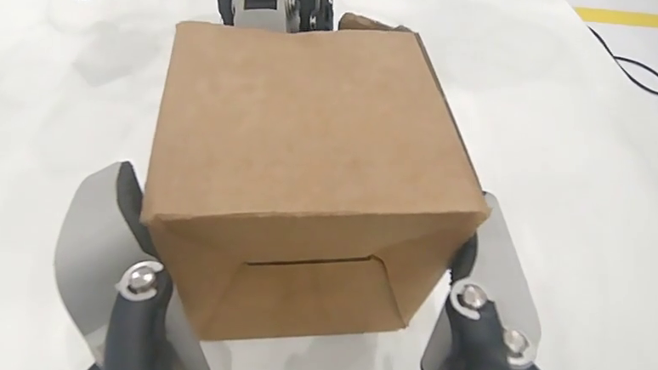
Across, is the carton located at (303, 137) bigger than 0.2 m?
no
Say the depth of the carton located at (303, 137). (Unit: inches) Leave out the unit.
4.1
